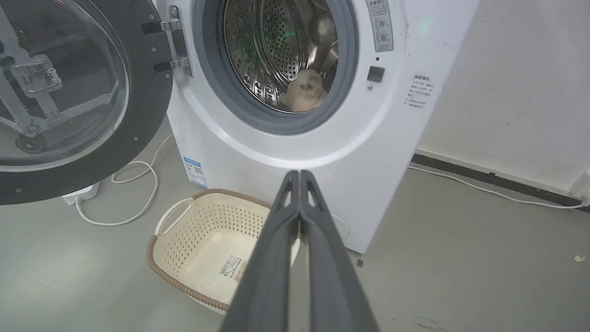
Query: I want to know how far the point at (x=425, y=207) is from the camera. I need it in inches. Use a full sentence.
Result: The distance from the camera to the point at (x=425, y=207) is 30.7 inches.
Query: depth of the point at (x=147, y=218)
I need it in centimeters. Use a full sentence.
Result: The depth of the point at (x=147, y=218) is 69.6 centimeters.
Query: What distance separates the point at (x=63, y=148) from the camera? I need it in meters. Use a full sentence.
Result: Relative to the camera, the point at (x=63, y=148) sits at a depth of 0.359 meters.
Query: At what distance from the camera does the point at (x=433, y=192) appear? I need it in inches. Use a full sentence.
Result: Relative to the camera, the point at (x=433, y=192) sits at a depth of 32.9 inches.
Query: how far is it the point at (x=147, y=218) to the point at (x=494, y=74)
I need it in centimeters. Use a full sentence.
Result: As the crow flies, the point at (x=147, y=218) to the point at (x=494, y=74) is 118.3 centimeters.
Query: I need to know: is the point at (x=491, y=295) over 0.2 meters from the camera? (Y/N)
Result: Y
